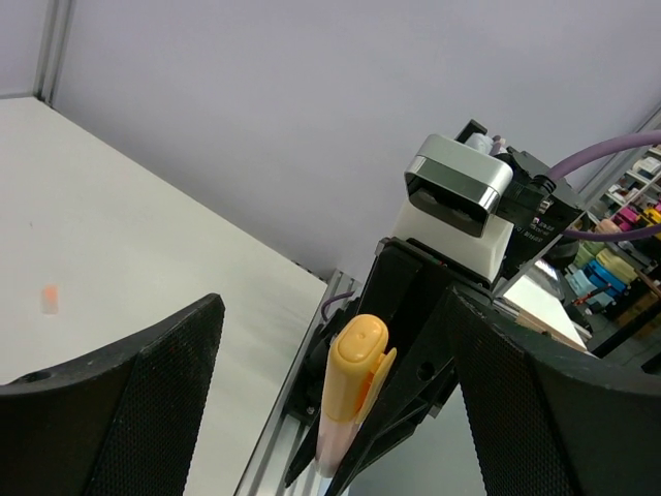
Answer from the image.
Measured in 3D, the distance from pixel x=365, y=62 to pixel x=566, y=31 is 32.2 centimeters.
Measured in 3D, the distance from the wall located at x=310, y=93 to the colourful boxes located at x=604, y=280 is 433.0 centimeters.
Measured in 3D, the distance from pixel x=288, y=220 to pixel x=288, y=110 is 22.7 centimeters.
Measured in 3D, the distance from pixel x=508, y=352 to pixel x=325, y=423 is 8.9 centimeters.
The depth of the colourful boxes located at x=604, y=280 is 403.9 centimeters.
Between the wall located at x=310, y=93 and pixel x=288, y=220, the nearer to the camera turns out to be the wall located at x=310, y=93.
From where the picture was taken, pixel x=365, y=62 is about 70.9 centimeters away.
